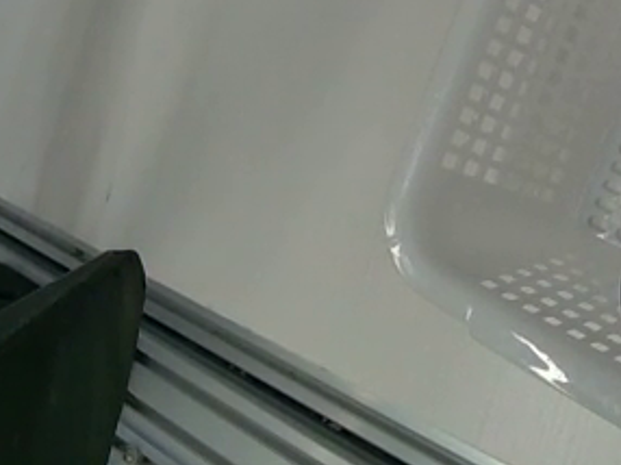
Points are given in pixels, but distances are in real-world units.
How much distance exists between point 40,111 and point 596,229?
0.498 metres

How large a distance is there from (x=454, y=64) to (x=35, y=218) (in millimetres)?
471

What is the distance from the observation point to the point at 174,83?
24.41 inches

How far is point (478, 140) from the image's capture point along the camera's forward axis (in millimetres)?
362

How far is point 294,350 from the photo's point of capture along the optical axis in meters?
0.524

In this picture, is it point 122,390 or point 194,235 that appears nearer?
point 122,390

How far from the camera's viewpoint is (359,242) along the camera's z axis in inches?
19.63

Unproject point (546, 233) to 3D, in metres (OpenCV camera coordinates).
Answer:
(0.111, 0.001, 0.394)

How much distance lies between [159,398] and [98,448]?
474mm

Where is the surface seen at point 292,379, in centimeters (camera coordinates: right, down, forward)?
(-1.0, 8.7, 52.4)

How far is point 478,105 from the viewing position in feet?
1.164

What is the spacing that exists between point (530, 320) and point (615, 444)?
0.115 metres

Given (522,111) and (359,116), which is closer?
(522,111)

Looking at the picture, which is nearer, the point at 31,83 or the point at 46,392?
the point at 46,392

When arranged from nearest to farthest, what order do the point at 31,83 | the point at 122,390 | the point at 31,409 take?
the point at 31,409, the point at 122,390, the point at 31,83

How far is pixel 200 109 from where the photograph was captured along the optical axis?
1.961 feet

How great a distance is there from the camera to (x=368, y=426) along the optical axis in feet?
1.589

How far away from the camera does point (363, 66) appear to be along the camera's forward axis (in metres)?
0.507

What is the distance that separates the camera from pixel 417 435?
1.519 ft

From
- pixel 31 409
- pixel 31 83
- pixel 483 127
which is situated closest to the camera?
pixel 31 409

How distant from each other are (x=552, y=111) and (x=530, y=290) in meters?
0.089

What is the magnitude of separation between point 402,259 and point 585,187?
0.114 m

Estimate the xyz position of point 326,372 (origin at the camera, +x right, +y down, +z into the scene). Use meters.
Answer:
(0.011, 0.081, 0.506)
